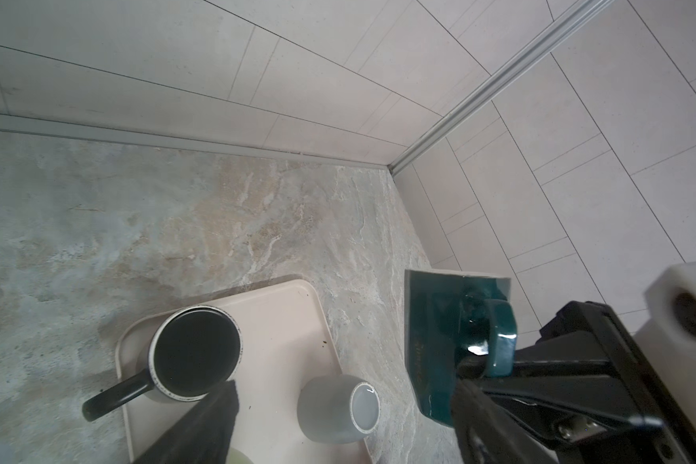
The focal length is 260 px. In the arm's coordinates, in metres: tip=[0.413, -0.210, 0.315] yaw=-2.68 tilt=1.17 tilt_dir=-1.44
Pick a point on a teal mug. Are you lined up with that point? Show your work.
Teal mug: pixel (429, 342)
Spot straight below the gripper: (174, 423)
Gap right in the picture ≈ 0.119 m
Gap up in the picture ≈ 0.044 m
Picture right, in the arm's axes = (cos(yaw), sin(yaw)) = (cos(-2.68), sin(-2.68)) = (-0.895, -0.445)
Picture up, in the arm's axes = (-sin(yaw), cos(yaw)) = (0.445, -0.895)
Move = gap right * picture right + gap up * picture up = 0.119 * (-0.895, -0.445) + 0.044 * (0.445, -0.895) = (-0.087, -0.092) m
Goal = tip + move = (0.413, -0.210) + (-0.087, -0.092) = (0.326, -0.302) m
Distance to move = sqrt((-0.087)^2 + (-0.092)^2) = 0.127 m
Lined up (within 0.02 m)? 0.127 >= 0.02, so no
